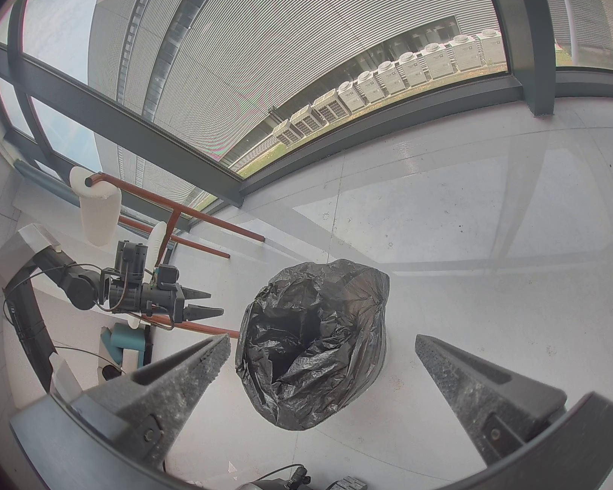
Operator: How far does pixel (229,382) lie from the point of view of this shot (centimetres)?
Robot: 70.9 centimetres
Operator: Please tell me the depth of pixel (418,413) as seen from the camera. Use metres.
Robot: 0.276 metres
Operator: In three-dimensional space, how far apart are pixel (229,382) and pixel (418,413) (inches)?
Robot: 29.3 inches
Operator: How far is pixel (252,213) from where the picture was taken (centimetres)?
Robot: 104.3 centimetres
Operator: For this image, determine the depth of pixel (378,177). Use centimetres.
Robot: 55.0 centimetres
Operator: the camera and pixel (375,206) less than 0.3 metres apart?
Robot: no
